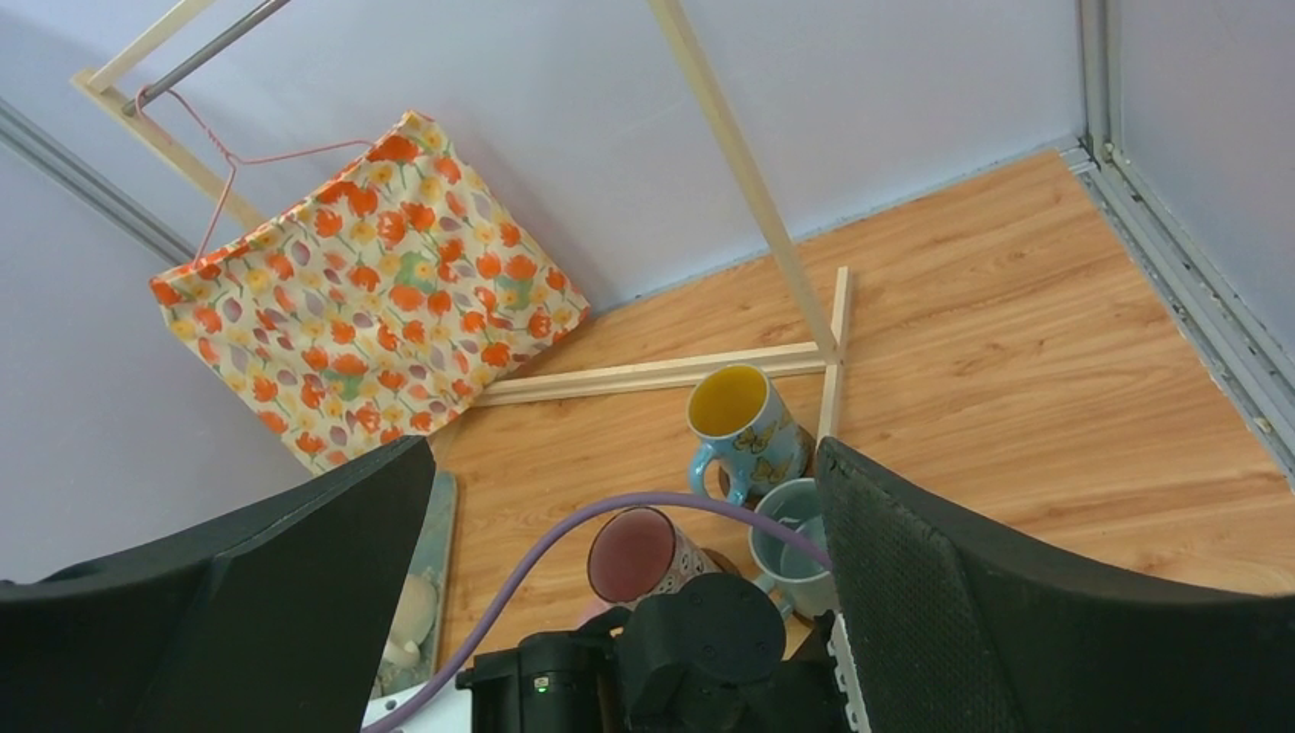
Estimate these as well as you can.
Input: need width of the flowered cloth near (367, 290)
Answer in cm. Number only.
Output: 41.0
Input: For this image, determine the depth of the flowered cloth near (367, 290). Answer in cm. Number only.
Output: 82.6
